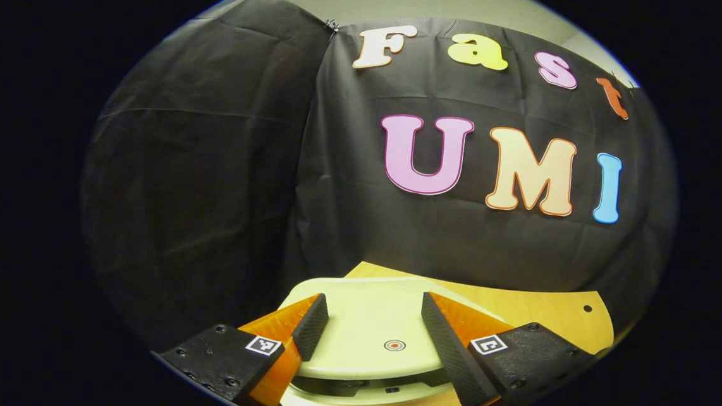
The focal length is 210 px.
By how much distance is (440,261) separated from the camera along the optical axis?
2.149 ft

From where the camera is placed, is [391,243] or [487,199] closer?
[487,199]

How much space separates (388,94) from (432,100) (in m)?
0.160

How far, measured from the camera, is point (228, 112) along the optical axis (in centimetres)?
40.4

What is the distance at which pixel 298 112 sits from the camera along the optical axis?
68.0cm

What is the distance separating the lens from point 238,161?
495 mm

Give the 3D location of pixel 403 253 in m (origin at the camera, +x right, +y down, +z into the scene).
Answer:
(0.157, 0.217, 0.718)

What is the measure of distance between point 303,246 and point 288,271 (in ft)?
0.507

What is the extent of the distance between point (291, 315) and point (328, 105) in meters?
0.822

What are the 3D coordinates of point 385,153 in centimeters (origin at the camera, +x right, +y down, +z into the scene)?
(8.4, -19.6, 66.7)

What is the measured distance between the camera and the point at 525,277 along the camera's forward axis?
1.668ft

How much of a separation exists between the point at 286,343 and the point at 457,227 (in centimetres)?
64.7

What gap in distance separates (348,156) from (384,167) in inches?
5.87

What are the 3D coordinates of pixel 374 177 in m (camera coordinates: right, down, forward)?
(0.048, -0.105, 0.702)

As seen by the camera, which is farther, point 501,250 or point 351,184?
point 351,184

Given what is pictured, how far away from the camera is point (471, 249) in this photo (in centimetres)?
59.6

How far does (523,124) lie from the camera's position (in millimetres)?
443

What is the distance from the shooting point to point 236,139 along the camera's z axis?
0.464 meters

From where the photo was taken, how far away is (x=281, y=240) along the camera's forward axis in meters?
0.765

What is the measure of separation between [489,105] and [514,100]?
0.111 m

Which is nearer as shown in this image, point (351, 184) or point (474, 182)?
point (474, 182)
